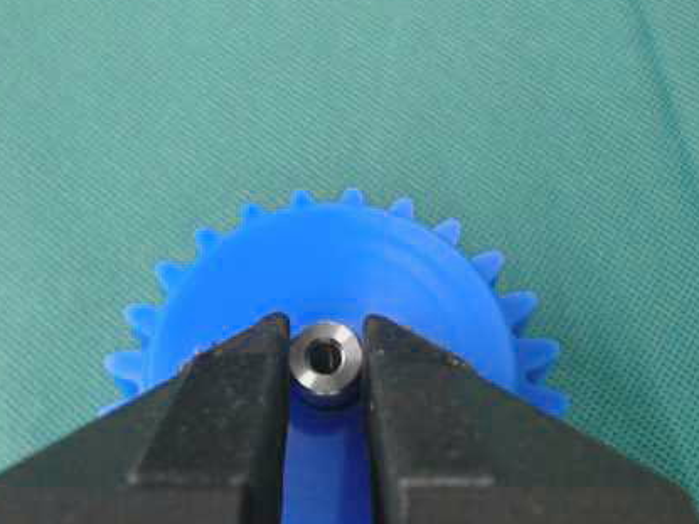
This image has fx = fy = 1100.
- the shaft @ (330, 358) distance to camera (cm): 15.8
- the spot at (0, 194) ↔ the spot at (127, 95) distance (cm): 3.5
- which farther the spot at (241, 438) vs the spot at (0, 194): spot at (0, 194)
